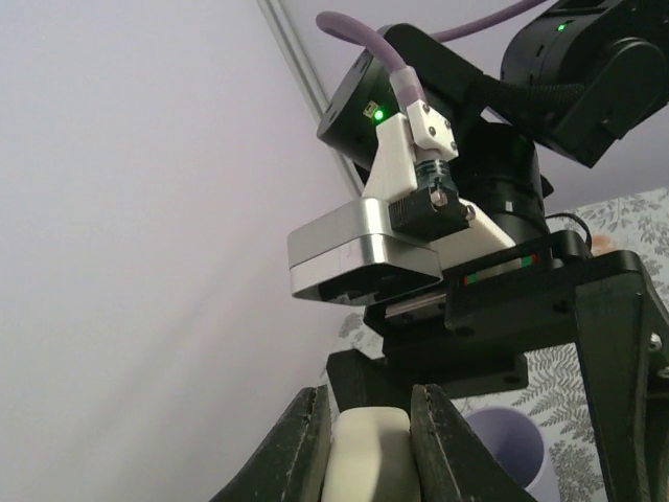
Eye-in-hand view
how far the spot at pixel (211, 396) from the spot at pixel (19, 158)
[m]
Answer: 0.277 m.
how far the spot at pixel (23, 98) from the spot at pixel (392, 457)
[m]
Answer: 0.423 m.
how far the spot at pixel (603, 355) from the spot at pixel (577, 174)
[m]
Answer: 0.706 m.
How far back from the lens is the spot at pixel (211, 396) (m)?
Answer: 0.476 m.
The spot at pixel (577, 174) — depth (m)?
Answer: 0.735 m.
